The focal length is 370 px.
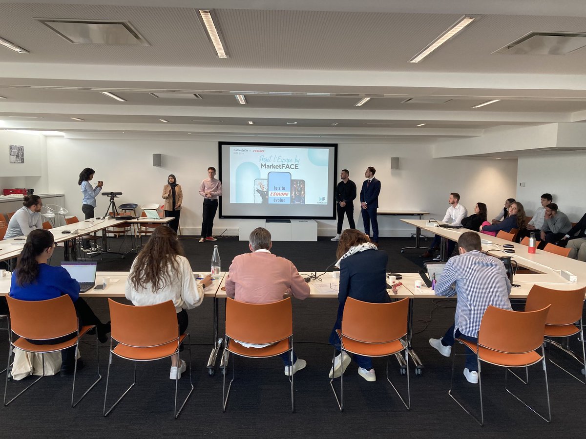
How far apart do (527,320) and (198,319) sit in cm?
325

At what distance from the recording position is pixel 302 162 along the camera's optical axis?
389 inches

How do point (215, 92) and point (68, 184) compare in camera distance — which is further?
point (68, 184)

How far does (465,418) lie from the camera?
256 cm

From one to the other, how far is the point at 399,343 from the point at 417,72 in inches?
120

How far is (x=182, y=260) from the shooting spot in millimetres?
2795

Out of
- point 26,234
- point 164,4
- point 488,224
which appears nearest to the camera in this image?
point 164,4

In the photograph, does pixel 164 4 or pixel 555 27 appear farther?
pixel 555 27

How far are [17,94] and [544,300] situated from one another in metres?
7.05

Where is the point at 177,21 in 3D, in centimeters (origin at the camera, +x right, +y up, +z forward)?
(-92, 158, 296)

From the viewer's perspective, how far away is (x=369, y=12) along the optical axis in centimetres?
275

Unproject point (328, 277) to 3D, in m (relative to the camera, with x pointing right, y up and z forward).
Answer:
(0.35, -0.56, 3.59)

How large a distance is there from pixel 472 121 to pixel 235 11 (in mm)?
5071

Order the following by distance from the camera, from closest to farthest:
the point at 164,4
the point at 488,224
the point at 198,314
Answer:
the point at 164,4 → the point at 198,314 → the point at 488,224

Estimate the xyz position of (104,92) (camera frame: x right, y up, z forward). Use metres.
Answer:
(-2.62, 1.77, 5.19)

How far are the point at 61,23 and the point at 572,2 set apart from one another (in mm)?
3654

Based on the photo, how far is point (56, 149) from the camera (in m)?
9.77

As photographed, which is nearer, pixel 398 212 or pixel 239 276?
pixel 239 276

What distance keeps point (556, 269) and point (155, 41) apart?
4.57 metres

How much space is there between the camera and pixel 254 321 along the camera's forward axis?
252 cm

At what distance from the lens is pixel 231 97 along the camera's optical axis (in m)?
5.57

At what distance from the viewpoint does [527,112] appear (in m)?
6.22

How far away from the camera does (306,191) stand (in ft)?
32.9
